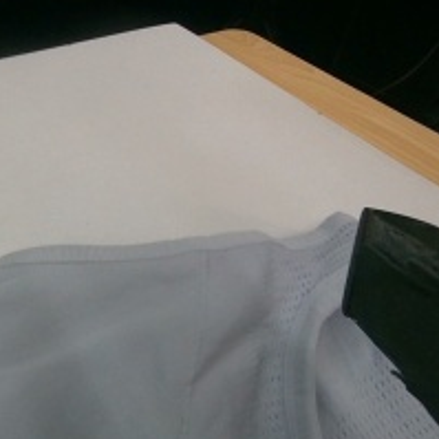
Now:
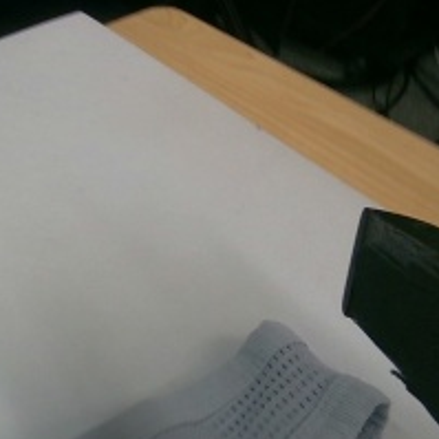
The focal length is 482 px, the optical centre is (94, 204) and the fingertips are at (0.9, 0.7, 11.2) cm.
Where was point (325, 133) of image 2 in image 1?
[372, 127]
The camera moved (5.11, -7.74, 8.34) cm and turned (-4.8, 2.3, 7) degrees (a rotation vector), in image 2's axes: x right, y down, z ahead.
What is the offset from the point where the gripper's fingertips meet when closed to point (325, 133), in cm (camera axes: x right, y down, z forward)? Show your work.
Same point in image 1: (372, 127)
Lens distortion: small
Corrected for the turn = (372, 127) rotated by (4.8, -2.3, -7) degrees = (338, 55)
Disparity in y = 55 − 133 = -78 px
Pixels from centre = 55 − 204 = -149 px
Depth = (focal length × move down − pixels from centre × move ahead) / disparity = (482 × (-7.74) − (-149) × 8.34) / (-78) = (-3730.68 − (-1242.66)) / (-78) = -2488.02 / (-78) = 31.9 cm
Right of the camera = (x − centre x) × depth / focal length = (325 − 94) × 31.9 / 482 = 15.3 cm
Down from the camera = (y − centre y) × depth / focal length = (133 − 204) × 31.9 / 482 = -4.7 cm
Offset = (right, down, depth) − fingertips = (15.3, -4.7, 31.9) − (0.9, 0.7, 11.2) = (14.4, -5.4, 20.7) cm
Between the fingers? no
